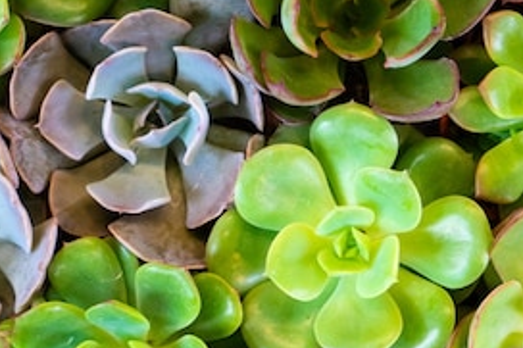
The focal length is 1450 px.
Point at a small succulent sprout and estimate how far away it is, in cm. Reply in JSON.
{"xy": [347, 250], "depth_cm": 44.0}
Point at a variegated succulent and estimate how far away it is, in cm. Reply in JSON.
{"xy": [131, 131], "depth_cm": 44.4}
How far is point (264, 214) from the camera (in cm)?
43.5
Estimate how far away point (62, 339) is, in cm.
43.0
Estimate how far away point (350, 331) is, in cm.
42.9
